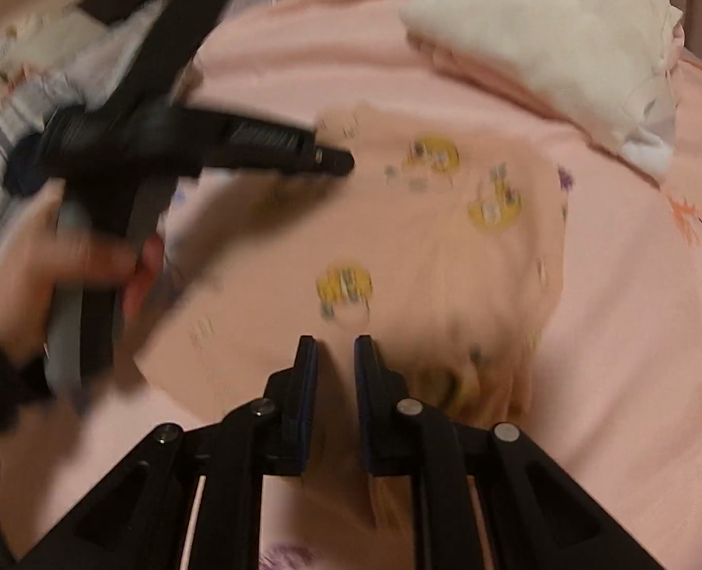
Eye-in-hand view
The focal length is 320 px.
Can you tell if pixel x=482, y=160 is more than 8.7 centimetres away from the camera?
Yes.
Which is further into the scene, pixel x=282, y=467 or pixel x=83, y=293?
Pixel x=83, y=293.
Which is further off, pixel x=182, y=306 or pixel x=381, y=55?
Pixel x=381, y=55.
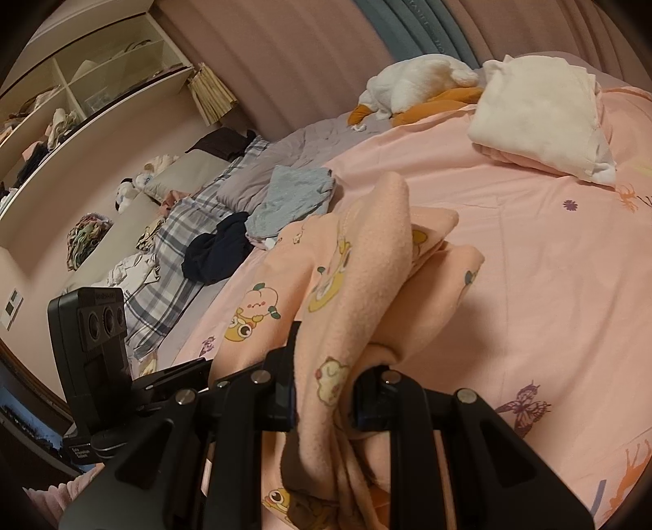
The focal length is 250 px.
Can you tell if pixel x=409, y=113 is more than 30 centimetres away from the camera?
Yes.
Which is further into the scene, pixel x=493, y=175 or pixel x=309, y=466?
Pixel x=493, y=175.
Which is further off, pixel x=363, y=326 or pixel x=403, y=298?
Pixel x=403, y=298.
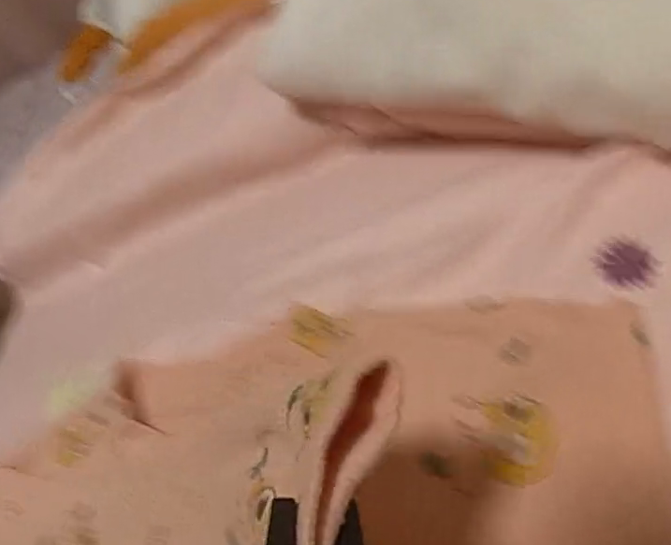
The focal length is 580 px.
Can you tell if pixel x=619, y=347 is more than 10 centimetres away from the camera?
Yes.
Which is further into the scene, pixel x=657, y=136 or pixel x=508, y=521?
Pixel x=657, y=136.
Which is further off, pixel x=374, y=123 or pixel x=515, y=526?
Pixel x=374, y=123.
